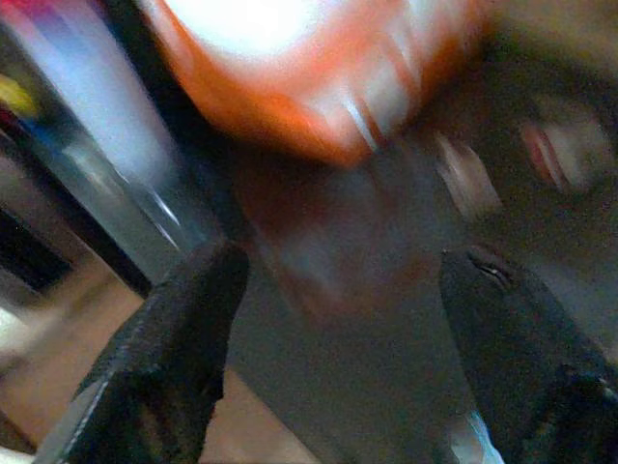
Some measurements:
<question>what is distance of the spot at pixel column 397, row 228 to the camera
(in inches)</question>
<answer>roughly 10.8 in</answer>
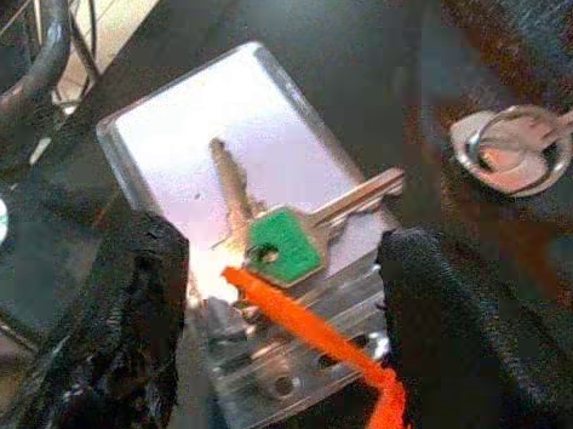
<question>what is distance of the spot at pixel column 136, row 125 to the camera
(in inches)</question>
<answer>roughly 6.3 in</answer>
